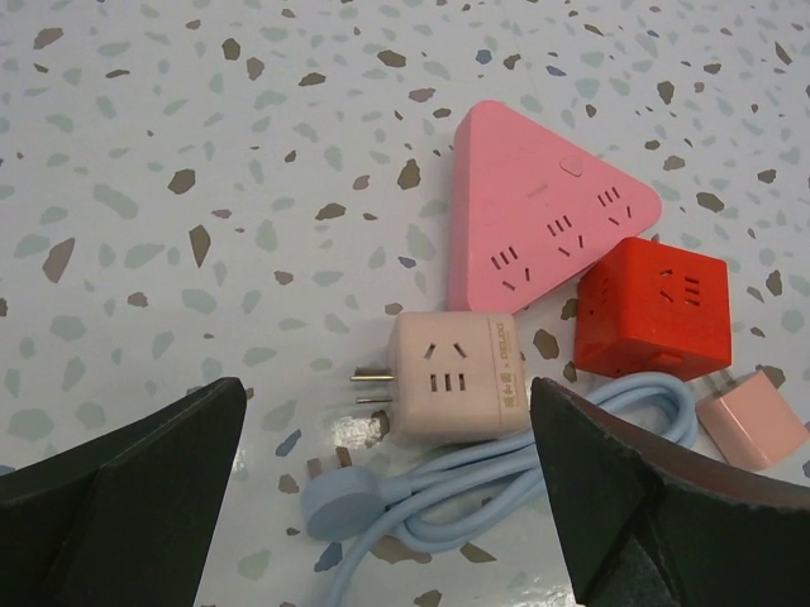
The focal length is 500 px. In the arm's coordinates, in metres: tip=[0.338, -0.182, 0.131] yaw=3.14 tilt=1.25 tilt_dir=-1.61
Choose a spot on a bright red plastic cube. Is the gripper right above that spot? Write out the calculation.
Bright red plastic cube: at (653, 312)
Where the gripper would land: (367, 444)
Error right in the picture ≈ 0.136 m
Error up in the picture ≈ 0.056 m
Picture right, in the arm's axes = (cos(yaw), sin(yaw)) = (cos(3.14), sin(3.14)) = (-1.000, 0.002)
Picture up, in the arm's axes = (-sin(yaw), cos(yaw)) = (-0.002, -1.000)
Move = error right · picture right + error up · picture up = 0.136 · (-1.000, 0.002) + 0.056 · (-0.002, -1.000) = (-0.136, -0.056) m
Goal = tip + move = (0.338, -0.182) + (-0.136, -0.056) = (0.202, -0.238) m
Distance to move = √((-0.136)² + (-0.056)²) = 0.147 m
Lined up (within 0.02 m)? 0.147 ≥ 0.02, so no
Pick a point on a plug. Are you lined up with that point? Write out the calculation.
Plug: at (453, 378)
Where the gripper would land: (367, 444)
Error right in the picture ≈ 0.035 m
Error up in the picture ≈ 0.021 m
Picture right, in the arm's axes = (cos(yaw), sin(yaw)) = (cos(3.14), sin(3.14)) = (-1.000, 0.002)
Picture up, in the arm's axes = (-sin(yaw), cos(yaw)) = (-0.002, -1.000)
Move = error right · picture right + error up · picture up = 0.035 · (-1.000, 0.002) + 0.021 · (-0.002, -1.000) = (-0.035, -0.021) m
Goal = tip + move = (0.338, -0.182) + (-0.035, -0.021) = (0.303, -0.203) m
Distance to move = √((-0.035)² + (-0.021)²) = 0.041 m
Lined up (within 0.02 m)? 0.041 ≥ 0.02, so no
